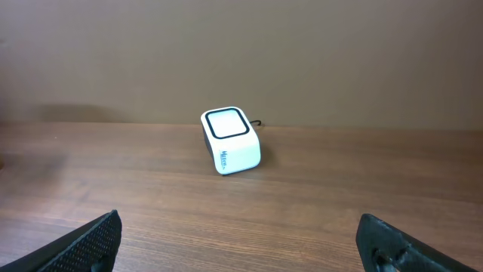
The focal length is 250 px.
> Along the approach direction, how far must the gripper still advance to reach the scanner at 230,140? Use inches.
13.0 inches.
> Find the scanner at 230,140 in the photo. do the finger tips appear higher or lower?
Lower.
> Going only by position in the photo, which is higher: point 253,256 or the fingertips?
The fingertips.
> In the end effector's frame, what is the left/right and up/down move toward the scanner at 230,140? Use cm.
1.8 centimetres to the left, then 12.1 centimetres down.
